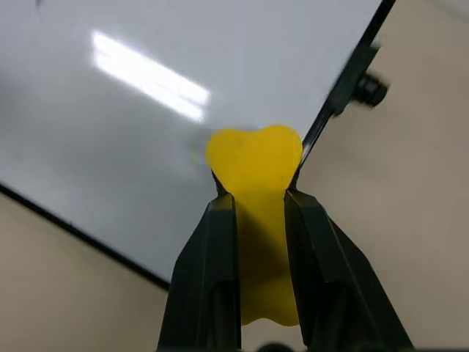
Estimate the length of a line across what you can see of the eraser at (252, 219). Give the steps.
Physical size ≈ 6.2 cm
Edge pixels: (250, 322), (254, 131)
Apparent size = √((254 − 250)² + (322 − 131)²) = 191 px
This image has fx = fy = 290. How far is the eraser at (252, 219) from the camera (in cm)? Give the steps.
Depth = focal length × physical size / apparent size = 290 × 6.2 / 191 = 9.4 cm
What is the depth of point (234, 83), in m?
0.133
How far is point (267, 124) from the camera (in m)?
0.132
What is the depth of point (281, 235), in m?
0.093
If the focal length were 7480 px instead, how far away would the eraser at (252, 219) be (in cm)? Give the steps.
Depth = focal length × physical size / apparent size = 7480 × 6.2 / 191 = 242.8 cm
